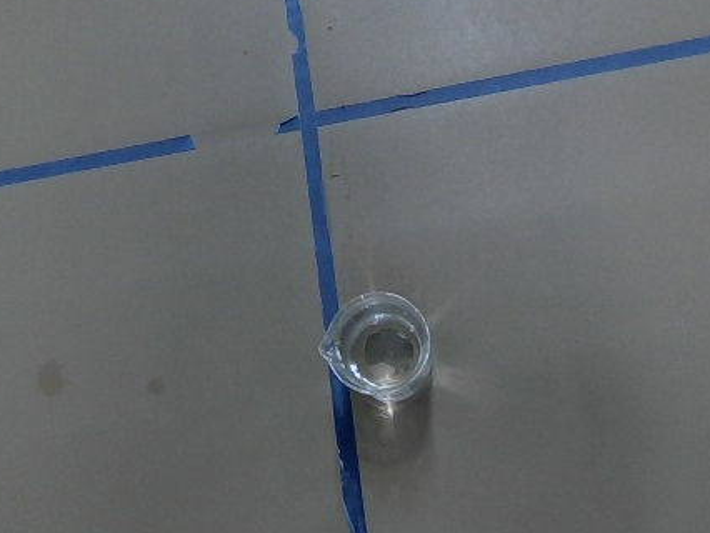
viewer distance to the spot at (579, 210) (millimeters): 426
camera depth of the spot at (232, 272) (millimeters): 449
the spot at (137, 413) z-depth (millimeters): 437
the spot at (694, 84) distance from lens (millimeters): 433
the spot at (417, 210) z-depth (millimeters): 440
